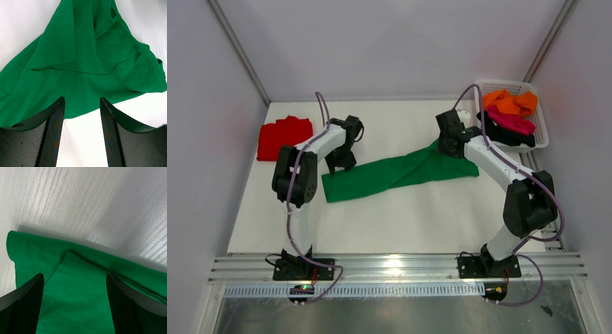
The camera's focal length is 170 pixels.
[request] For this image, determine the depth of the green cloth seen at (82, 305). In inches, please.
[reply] 7.5 inches
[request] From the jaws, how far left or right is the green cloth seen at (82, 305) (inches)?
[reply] right 0.3 inches
